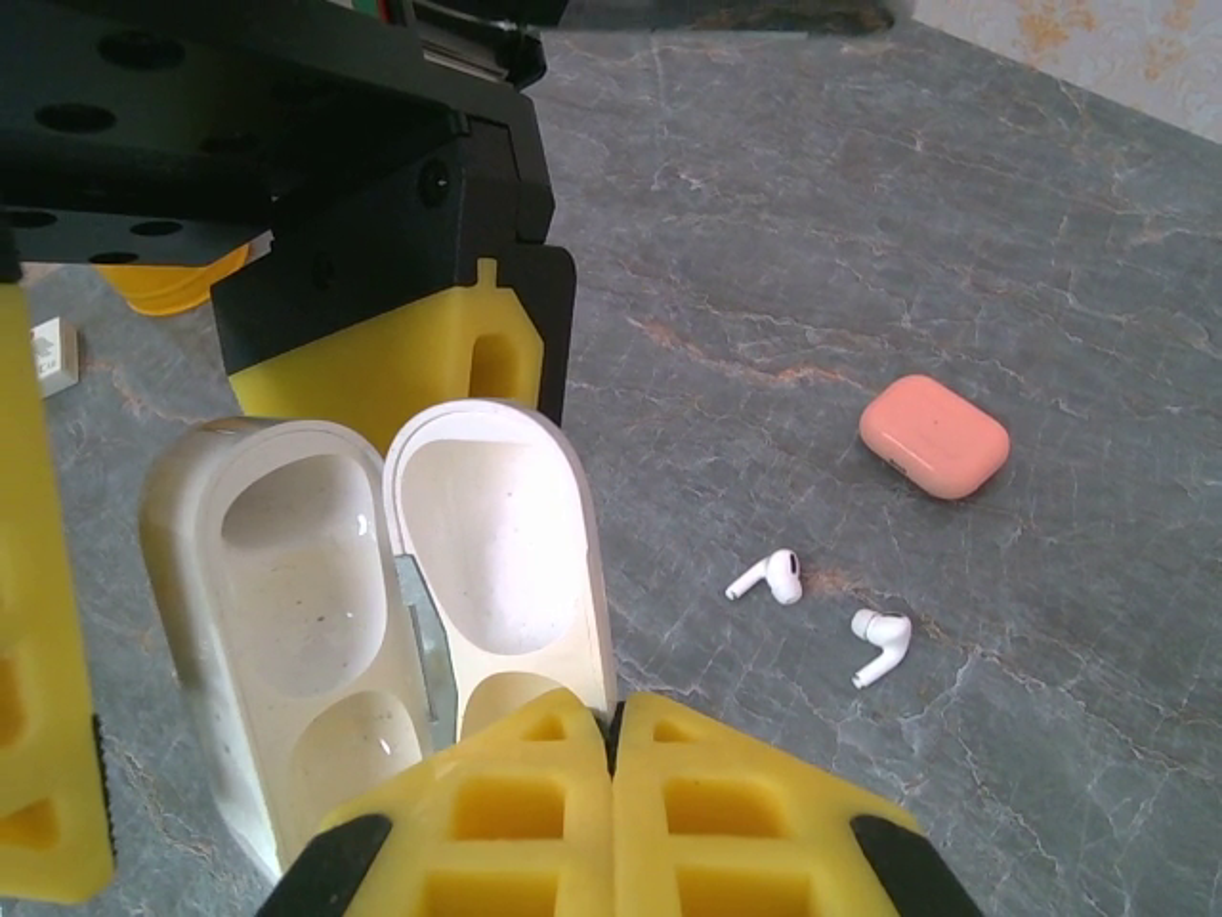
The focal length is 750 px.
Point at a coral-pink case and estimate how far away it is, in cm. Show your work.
Location: (923, 428)
Edge pixels: (881, 395), (989, 477)
Size in pixels = √((989 − 881)² + (477 − 395)²) = 136 px
Real size ≈ 5.8 cm
Depth = focal length × real size / size in pixels = 750 × 5.8 / 136 = 32.0 cm
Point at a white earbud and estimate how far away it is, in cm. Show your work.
Location: (778, 568)
Edge pixels: (739, 577), (799, 577)
Size in pixels = 799 − 739 = 60 px
Real size ≈ 2.5 cm
Depth = focal length × real size / size in pixels = 750 × 2.5 / 60 = 31.2 cm
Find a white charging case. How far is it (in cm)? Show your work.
Location: (277, 526)
Edge pixels: (178, 669), (596, 546)
Size in pixels = √((596 − 178)² + (669 − 546)²) = 436 px
Real size ≈ 4.7 cm
Depth = focal length × real size / size in pixels = 750 × 4.7 / 436 = 8.1 cm
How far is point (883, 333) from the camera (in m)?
0.38
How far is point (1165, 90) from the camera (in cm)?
42.0
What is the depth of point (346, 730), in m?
0.09
